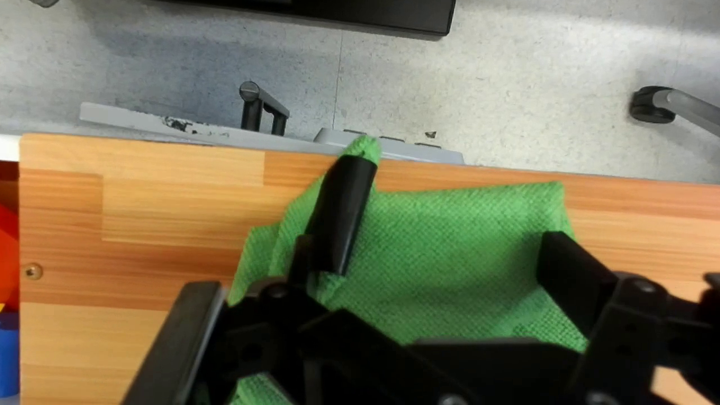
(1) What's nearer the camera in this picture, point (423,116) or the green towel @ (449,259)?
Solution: The green towel @ (449,259).
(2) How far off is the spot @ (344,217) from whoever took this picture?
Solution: 6.2in.
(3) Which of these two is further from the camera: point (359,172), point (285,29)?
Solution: Point (285,29).
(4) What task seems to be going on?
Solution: handling a cloth, perhaps folding or wiping
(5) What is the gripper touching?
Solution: a green cloth
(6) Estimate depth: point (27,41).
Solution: 28.8in.
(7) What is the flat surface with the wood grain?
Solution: a wooden tabletop or bench
